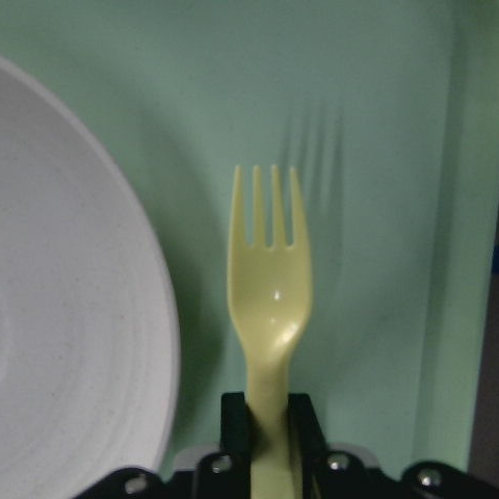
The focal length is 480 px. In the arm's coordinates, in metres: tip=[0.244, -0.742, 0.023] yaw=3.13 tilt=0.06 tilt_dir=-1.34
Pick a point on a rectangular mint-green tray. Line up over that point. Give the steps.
Rectangular mint-green tray: pixel (378, 96)
Spot straight below the gripper: (265, 424)
Error right in the picture ~ 0.042 m
Error up in the picture ~ 0.109 m
Picture right, in the arm's axes = (cos(yaw), sin(yaw)) = (cos(3.13), sin(3.13)) = (-1.000, 0.012)
Picture up, in the arm's axes = (-sin(yaw), cos(yaw)) = (-0.012, -1.000)
Move = error right * picture right + error up * picture up = 0.042 * (-1.000, 0.012) + 0.109 * (-0.012, -1.000) = (-0.043, -0.108) m
Target = tip + move = (0.244, -0.742) + (-0.043, -0.108) = (0.201, -0.850) m
Length of the move = sqrt((-0.043)**2 + (-0.108)**2) = 0.116 m
Lined up to begin with (within 0.02 m)? 0.116 >= 0.02, so no
